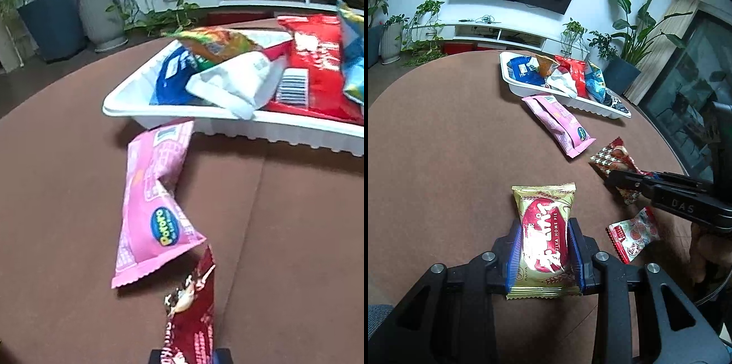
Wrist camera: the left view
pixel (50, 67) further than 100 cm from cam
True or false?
True.
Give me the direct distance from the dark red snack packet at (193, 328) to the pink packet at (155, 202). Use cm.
8.3 cm.
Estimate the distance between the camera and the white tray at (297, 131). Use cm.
21.3 cm.
